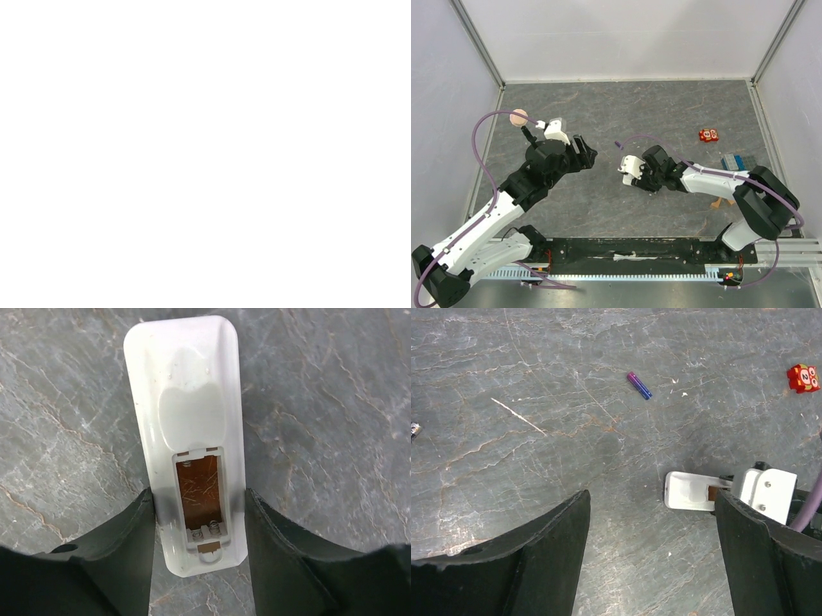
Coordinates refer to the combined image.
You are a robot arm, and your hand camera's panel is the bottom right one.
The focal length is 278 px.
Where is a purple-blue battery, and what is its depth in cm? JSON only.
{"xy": [639, 385], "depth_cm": 38.2}
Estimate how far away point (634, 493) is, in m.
0.36
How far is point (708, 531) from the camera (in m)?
0.40
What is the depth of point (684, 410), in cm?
41.7
